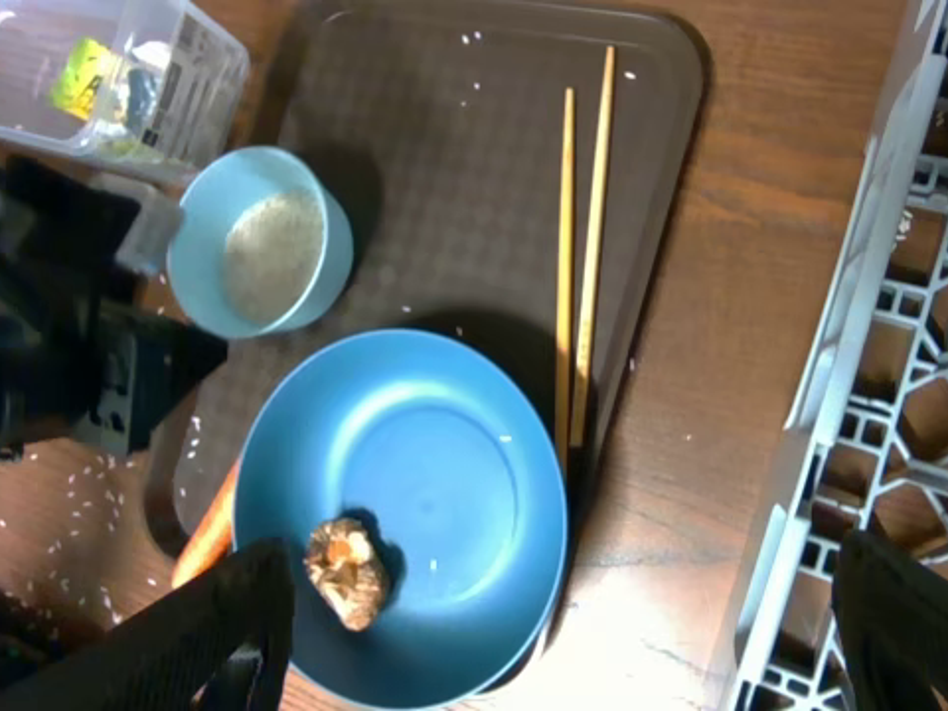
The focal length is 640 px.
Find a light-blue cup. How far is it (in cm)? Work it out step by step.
Location: (255, 174)
Opposite edges: (241, 151), (274, 329)
Span in the image = √((274 − 241)² + (329 − 151)²) = 181 px
Actual span ≈ 11.6 cm
Depth = focal length × actual span ÷ span in the image = 640 × 11.6 ÷ 181 = 41.0 cm
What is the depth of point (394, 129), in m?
0.422
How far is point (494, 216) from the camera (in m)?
0.396
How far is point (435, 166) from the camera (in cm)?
41.1
